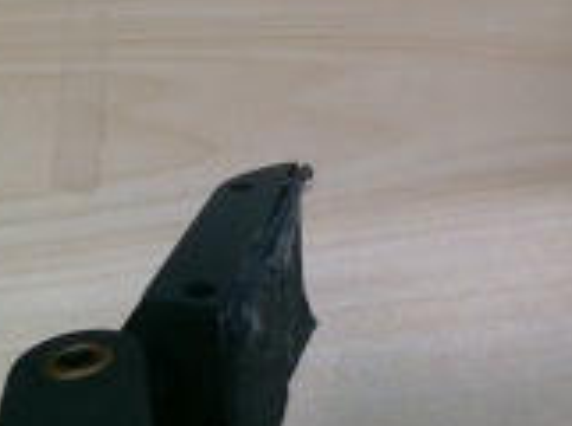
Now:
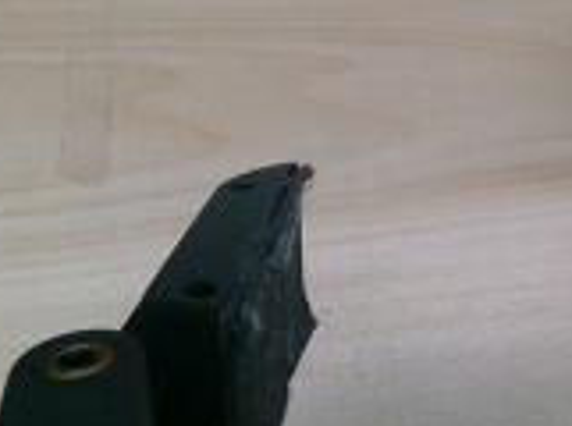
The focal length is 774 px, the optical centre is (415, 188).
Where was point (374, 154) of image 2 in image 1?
[362, 160]
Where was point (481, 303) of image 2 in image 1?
[465, 306]
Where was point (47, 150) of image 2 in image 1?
[42, 159]
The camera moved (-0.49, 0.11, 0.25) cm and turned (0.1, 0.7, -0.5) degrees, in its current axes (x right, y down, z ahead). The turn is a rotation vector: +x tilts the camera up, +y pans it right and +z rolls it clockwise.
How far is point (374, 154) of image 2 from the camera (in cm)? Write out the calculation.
Match in image 1: (362, 160)
Lens distortion: small
Without the rotation = (362, 160) rotated by (-0.1, -0.7, 0.5) degrees = (353, 161)
Disparity in x = 353 - 374 = -21 px
Pixels from centre = 353 - 415 = -62 px
Depth = (focal length * move right - pixels from centre * move ahead) / disparity = (774 * (-0.49) - (-62) * 0.25) / (-21) = (-379.26 - (-15.5)) / (-21) = -363.76 / (-21) = 17.3 cm
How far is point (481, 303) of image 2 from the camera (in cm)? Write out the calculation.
Match in image 1: (465, 306)
Lens distortion: small
Without the rotation = (465, 306) rotated by (-0.1, -0.7, 0.5) degrees = (454, 308)
Disparity in x = 454 - 481 = -27 px
Pixels from centre = 454 - 415 = 39 px
Depth = (focal length * move right - pixels from centre * move ahead) / disparity = (774 * (-0.49) - 39 * 0.25) / (-27) = (-379.26 - 9.75) / (-27) = -389.01 / (-27) = 14.4 cm
